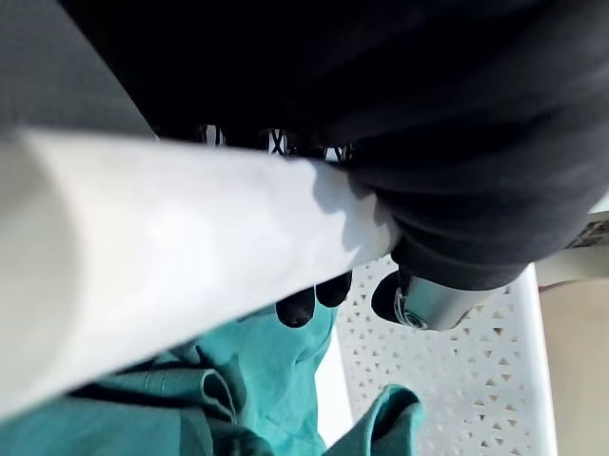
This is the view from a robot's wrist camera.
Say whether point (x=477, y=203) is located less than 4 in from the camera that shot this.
Yes
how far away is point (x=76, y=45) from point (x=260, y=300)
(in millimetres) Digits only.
257
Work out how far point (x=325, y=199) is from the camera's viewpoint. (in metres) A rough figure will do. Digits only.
0.07
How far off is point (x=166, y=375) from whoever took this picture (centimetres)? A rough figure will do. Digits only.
14
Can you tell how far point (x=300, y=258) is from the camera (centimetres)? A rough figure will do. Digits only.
7
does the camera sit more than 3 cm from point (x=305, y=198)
Yes
